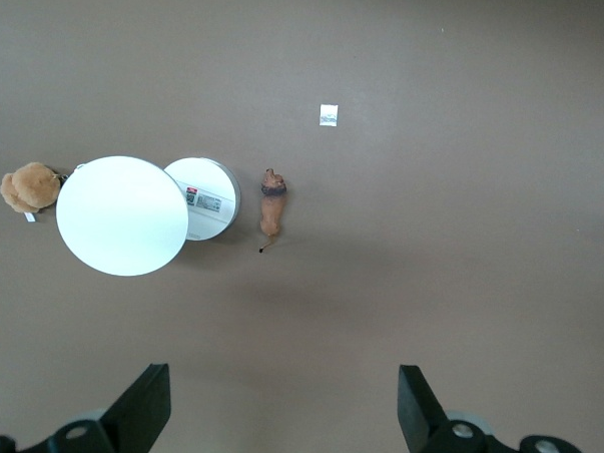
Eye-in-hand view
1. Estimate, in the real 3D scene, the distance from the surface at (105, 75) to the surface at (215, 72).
6.2 in
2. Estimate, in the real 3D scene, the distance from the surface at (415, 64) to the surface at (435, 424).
20.8 in
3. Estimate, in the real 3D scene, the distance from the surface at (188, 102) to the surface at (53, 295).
14.6 in
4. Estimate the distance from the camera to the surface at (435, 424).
4.4 in
